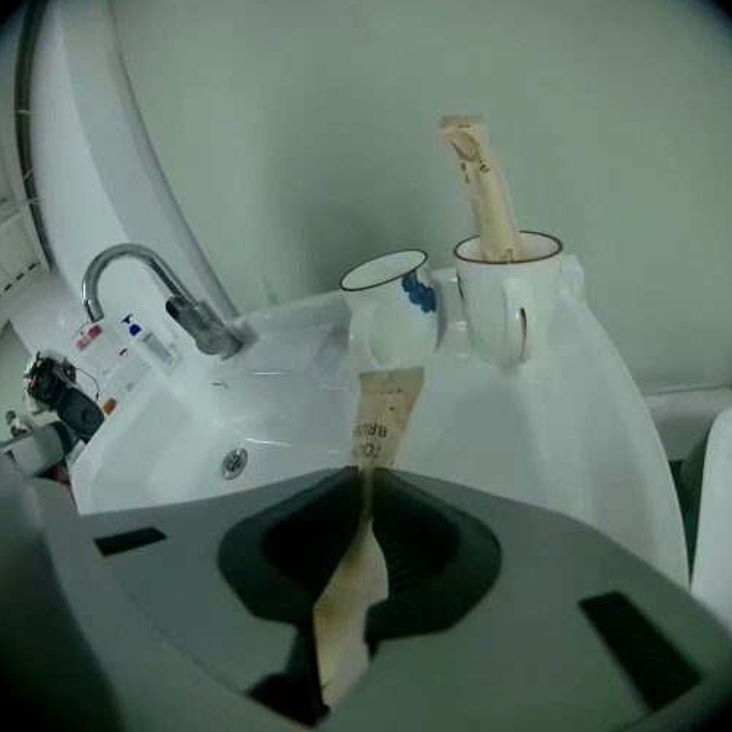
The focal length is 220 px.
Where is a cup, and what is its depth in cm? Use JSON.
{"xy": [392, 289], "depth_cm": 15.4}
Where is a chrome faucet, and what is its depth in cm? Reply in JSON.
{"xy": [216, 339], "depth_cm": 29.4}
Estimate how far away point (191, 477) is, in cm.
35.5
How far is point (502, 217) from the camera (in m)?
0.137
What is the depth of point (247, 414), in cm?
35.9
